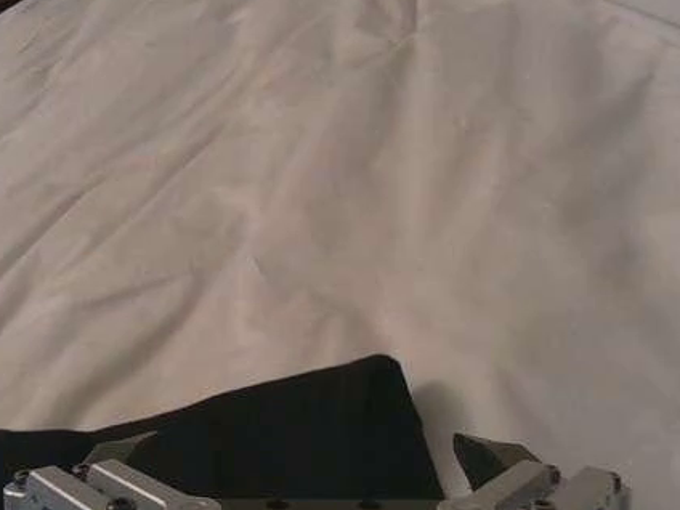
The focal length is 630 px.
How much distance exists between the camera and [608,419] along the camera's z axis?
0.797 feet

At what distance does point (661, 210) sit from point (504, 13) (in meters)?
0.264

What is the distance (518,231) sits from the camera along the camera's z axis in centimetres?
33.1

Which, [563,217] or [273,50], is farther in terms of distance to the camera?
[273,50]

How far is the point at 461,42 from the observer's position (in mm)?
487

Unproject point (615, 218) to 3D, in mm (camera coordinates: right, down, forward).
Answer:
(133, -17, 321)

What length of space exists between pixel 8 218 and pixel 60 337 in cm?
20.6

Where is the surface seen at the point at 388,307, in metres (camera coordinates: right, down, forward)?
(0.025, 0.027, 0.325)

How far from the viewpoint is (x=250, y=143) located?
1.659 ft

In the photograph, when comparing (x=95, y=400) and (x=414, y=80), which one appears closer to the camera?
(x=95, y=400)

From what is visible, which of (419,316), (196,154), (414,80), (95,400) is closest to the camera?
(419,316)

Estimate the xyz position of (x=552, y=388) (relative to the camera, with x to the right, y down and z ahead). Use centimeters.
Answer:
(8.5, 5.4, 25.8)

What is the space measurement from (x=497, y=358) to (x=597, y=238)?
84 millimetres

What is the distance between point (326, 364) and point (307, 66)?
0.362 meters

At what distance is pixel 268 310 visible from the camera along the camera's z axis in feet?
1.165

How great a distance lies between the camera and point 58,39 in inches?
39.77

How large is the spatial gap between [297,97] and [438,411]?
332mm

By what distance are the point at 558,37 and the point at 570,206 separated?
0.189 m

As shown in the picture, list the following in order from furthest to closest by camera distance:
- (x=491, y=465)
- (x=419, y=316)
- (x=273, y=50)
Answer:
(x=273, y=50)
(x=419, y=316)
(x=491, y=465)

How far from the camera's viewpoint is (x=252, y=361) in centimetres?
33.0

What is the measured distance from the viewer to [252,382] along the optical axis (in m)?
0.319

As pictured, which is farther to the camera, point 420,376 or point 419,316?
point 419,316

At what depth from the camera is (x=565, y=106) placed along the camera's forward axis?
400mm
